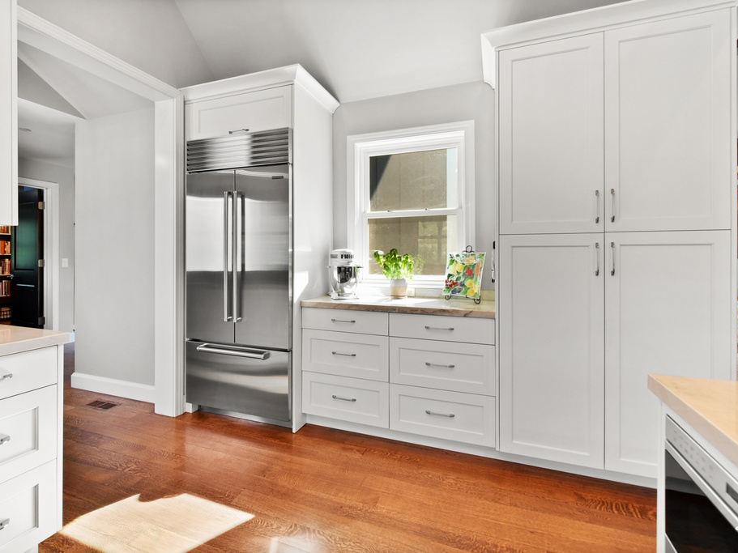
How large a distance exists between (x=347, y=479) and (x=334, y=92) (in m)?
2.72

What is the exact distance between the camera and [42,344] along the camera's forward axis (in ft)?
4.65

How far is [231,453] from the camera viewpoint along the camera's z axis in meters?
2.31

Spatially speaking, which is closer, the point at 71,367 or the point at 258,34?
the point at 258,34

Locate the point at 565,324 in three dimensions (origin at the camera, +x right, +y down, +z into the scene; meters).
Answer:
(1.01, 0.25, 2.06)

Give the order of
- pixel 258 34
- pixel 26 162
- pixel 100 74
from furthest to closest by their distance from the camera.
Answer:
1. pixel 26 162
2. pixel 258 34
3. pixel 100 74

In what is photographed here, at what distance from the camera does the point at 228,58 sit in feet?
10.3

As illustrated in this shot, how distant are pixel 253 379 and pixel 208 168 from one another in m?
1.52

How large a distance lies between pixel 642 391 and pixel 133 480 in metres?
2.60

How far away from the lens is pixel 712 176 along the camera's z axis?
1.85 metres

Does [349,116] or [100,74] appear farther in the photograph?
[349,116]

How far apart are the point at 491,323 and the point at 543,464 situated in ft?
2.68

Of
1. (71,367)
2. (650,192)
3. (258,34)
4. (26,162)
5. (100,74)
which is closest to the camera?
(650,192)

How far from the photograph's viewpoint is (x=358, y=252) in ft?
10.3

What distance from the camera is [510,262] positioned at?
215 centimetres

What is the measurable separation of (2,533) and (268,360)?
1.49 metres

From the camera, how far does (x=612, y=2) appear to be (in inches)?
90.8

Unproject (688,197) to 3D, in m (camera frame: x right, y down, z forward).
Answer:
(1.48, -0.37, 1.88)

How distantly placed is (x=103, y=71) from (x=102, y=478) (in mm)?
2404

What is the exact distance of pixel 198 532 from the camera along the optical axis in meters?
1.63

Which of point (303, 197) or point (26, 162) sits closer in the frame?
point (303, 197)

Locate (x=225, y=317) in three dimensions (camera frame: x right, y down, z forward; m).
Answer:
(-1.00, 0.29, 2.69)

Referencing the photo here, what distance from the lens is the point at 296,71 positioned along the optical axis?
2.52 meters
